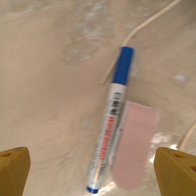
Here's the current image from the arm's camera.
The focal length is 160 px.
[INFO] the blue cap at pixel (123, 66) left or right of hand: right
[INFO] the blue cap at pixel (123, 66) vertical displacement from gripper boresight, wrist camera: up: 3.5 cm
